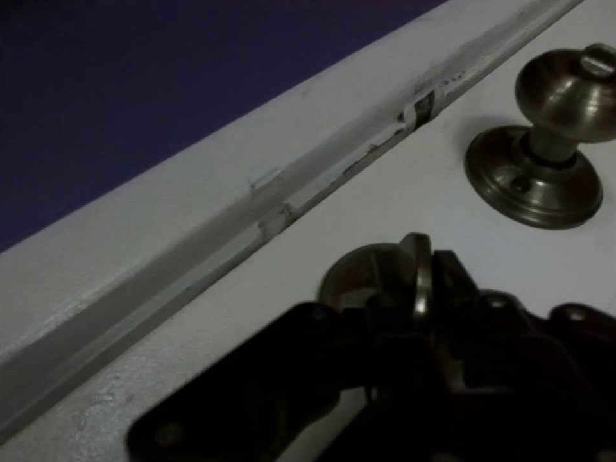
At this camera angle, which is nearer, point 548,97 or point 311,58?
point 548,97

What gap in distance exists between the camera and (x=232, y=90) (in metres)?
0.26

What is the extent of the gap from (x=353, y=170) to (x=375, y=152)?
19 mm

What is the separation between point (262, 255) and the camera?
0.20 metres

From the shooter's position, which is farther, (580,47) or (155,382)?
(580,47)

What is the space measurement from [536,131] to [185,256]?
16.7 cm

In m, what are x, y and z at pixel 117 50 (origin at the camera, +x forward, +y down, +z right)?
(0.275, -0.104, -0.109)

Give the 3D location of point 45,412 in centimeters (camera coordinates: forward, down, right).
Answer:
(15.8, 6.0, -8.6)

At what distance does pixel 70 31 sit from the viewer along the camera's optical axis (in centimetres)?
28.1

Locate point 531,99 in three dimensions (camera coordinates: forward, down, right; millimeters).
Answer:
(202, -57, 97)

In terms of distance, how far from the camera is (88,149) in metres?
0.23

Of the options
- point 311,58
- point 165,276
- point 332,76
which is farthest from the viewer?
point 311,58

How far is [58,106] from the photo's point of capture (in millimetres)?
243

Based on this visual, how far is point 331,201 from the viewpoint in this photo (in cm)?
22.1

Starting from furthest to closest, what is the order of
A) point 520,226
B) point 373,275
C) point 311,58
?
1. point 311,58
2. point 520,226
3. point 373,275

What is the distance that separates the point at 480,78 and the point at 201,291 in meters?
0.22

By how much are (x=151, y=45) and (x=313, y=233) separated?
0.16 metres

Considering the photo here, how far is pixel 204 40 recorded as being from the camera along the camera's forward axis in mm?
288

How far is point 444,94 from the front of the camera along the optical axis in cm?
27.6

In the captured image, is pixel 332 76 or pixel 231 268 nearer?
pixel 231 268

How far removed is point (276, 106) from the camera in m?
0.23

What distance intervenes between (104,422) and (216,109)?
0.523ft

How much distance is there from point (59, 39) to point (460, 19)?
24.2 centimetres
